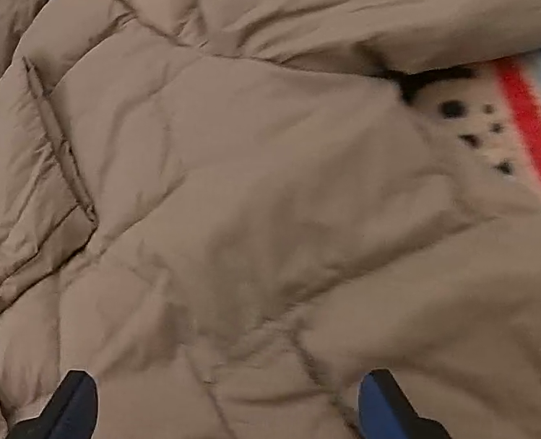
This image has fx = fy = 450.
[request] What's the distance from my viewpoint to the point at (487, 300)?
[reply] I'd estimate 11.7 cm.
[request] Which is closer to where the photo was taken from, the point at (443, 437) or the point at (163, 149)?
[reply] Looks like the point at (443, 437).
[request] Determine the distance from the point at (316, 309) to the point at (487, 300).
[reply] Somewhere around 5.4 cm.
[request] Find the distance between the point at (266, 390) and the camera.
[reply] That's 13.6 cm.
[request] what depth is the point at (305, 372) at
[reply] It's about 13.4 cm away.
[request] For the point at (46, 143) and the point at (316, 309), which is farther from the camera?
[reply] The point at (46, 143) is further away.
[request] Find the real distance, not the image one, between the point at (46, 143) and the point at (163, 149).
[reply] Best guess: 9.0 cm.
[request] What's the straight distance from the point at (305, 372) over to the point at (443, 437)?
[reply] Roughly 6.0 cm in a straight line.
